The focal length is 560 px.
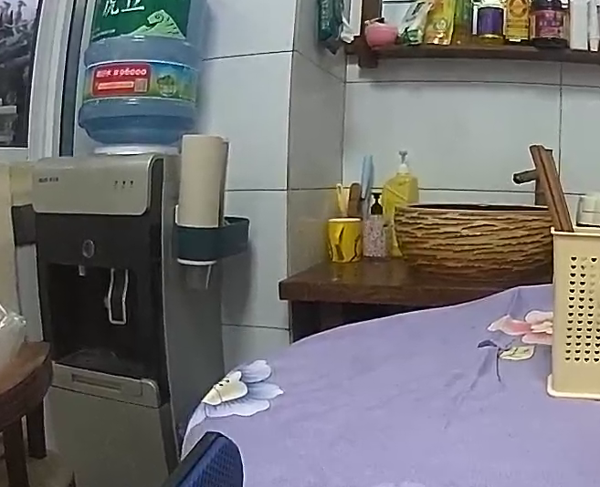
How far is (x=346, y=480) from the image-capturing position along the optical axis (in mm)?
352

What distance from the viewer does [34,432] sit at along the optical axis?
1.929ft

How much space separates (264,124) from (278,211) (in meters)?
0.190

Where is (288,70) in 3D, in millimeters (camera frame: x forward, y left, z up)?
(1172, 39, 368)

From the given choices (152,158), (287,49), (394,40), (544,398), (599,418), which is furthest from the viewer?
(394,40)

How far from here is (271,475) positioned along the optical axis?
36.4 centimetres

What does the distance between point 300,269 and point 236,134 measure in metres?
0.336

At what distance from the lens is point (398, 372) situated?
55.4 centimetres

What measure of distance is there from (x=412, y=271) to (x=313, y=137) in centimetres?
40.2

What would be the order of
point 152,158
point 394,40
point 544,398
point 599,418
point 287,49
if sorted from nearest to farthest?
point 599,418
point 544,398
point 152,158
point 287,49
point 394,40

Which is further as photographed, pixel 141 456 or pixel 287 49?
pixel 287 49

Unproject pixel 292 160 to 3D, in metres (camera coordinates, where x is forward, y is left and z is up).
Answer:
(1.217, 0.020, 0.178)

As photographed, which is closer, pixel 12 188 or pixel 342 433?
pixel 342 433

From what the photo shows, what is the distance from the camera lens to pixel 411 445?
15.50 inches

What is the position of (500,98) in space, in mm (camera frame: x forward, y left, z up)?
(1401, -520, 399)

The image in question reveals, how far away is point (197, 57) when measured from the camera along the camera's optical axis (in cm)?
114.6

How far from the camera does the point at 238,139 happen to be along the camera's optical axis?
4.016 ft

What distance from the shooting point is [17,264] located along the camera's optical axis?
1077 millimetres

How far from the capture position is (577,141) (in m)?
1.340

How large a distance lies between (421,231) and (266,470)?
2.649 ft

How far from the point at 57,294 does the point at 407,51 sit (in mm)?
1040

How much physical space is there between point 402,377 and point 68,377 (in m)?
0.824

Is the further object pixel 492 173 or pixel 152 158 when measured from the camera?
pixel 492 173
